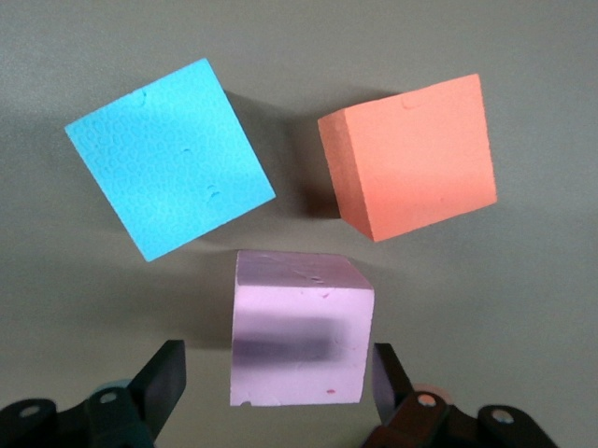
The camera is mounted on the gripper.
Image up/down needed from the gripper axis for the orange block at pixel (407,154): up
the light blue block at pixel (166,151) offset from fingertips: 0.042 metres left, 0.094 metres up, 0.017 metres back
the pink block at pixel (304,305) L/R of the jaws: right
gripper lateral delta to the orange block at pixel (407,154): 0.056 metres right
sensor-to-orange block at pixel (407,154) distance: 0.156 metres
in-hand camera vertical offset from the gripper's centerline to the pink block at pixel (304,305): 0.029 metres up
